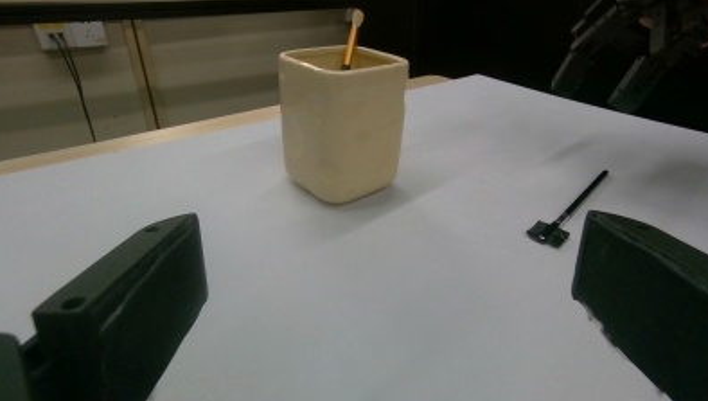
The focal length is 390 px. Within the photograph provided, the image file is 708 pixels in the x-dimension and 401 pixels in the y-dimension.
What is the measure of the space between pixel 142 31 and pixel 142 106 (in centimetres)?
24.8

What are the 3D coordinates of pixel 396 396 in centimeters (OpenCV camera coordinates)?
(2.0, 9.2, 18.1)

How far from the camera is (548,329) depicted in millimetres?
219

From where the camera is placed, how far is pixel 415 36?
147.7cm

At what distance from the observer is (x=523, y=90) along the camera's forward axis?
2.060ft

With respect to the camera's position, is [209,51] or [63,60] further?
[209,51]

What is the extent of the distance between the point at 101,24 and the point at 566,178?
1.346m

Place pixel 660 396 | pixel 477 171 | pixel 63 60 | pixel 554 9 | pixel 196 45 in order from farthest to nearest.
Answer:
pixel 196 45 → pixel 63 60 → pixel 554 9 → pixel 477 171 → pixel 660 396

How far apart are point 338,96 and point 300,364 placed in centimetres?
17.0

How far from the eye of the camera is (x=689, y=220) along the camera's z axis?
0.322 meters

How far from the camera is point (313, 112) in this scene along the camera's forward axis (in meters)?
0.281

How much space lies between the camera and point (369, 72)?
269 millimetres

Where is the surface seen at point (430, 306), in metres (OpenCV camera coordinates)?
(0.045, 0.062, 0.229)

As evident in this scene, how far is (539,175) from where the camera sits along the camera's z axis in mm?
379

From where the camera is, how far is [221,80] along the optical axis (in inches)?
59.25

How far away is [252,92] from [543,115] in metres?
1.328

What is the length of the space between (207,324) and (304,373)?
0.205 ft

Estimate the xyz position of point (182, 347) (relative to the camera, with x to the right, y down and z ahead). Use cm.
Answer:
(-8.8, 7.6, 19.7)

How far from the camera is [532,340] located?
0.695 feet

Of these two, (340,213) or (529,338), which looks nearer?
(529,338)

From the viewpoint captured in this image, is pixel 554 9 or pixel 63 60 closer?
pixel 554 9

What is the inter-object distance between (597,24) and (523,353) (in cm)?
31.5

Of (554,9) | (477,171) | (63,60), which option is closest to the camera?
(477,171)
